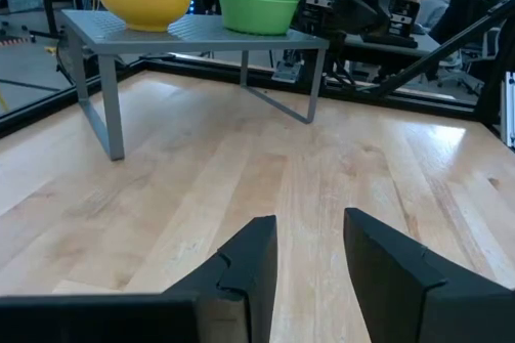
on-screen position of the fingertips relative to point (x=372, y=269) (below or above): Above.
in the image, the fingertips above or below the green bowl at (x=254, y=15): Below.
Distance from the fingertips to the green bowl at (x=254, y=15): 15.6 inches.
